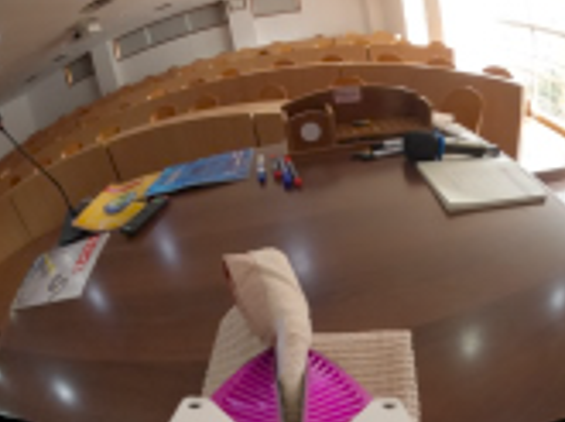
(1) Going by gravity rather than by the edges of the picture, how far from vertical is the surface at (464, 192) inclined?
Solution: 88°.
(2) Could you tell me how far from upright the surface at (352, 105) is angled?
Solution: 4°.
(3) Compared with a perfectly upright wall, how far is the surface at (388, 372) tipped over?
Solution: 87°.
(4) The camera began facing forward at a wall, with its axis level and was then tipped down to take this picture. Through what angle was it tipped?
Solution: 32°.
